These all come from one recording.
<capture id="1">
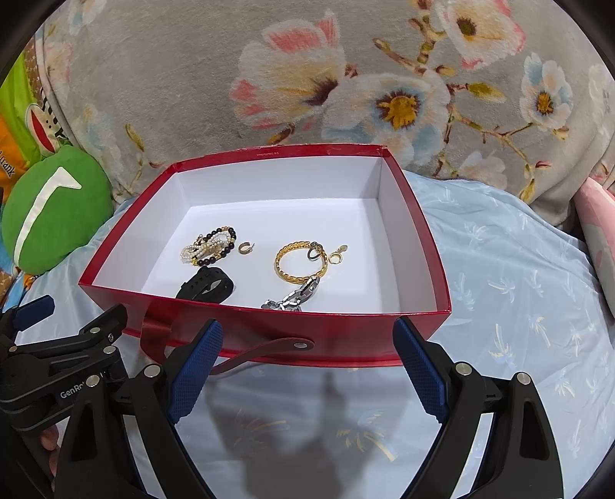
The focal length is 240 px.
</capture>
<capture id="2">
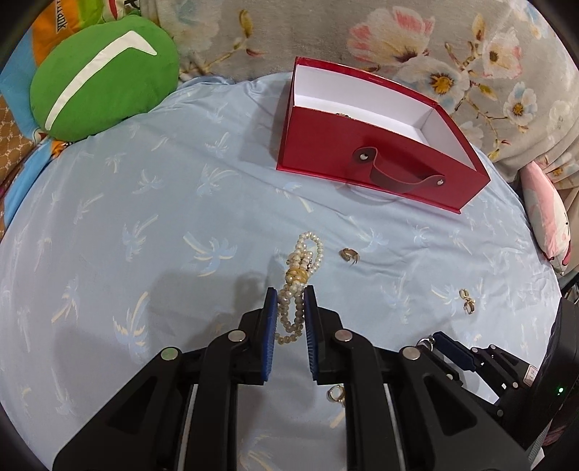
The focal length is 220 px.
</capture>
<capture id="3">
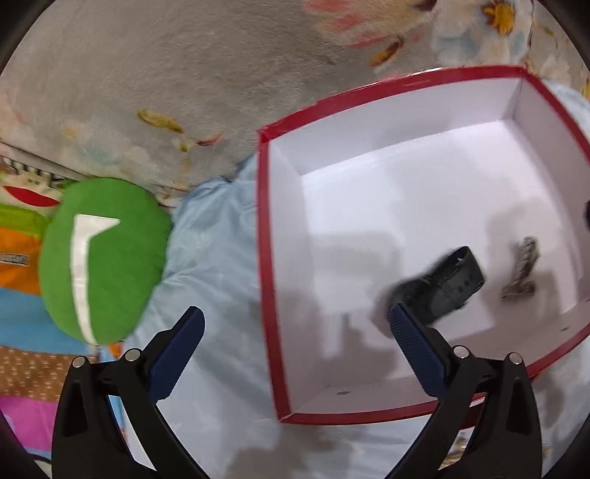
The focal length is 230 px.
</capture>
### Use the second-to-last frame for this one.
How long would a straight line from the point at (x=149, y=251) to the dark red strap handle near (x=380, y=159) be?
0.267 meters

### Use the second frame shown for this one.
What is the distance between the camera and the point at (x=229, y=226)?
0.208 meters

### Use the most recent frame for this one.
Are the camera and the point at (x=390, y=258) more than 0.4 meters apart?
nope

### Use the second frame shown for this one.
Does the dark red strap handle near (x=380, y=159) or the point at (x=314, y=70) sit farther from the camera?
the point at (x=314, y=70)

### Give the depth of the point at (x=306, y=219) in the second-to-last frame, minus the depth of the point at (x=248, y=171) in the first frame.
-0.094 meters

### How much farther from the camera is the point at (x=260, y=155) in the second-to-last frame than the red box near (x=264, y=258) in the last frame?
0.129 meters

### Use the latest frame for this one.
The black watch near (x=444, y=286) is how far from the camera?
0.142 meters

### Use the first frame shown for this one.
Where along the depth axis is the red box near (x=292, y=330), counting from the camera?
0.150 meters

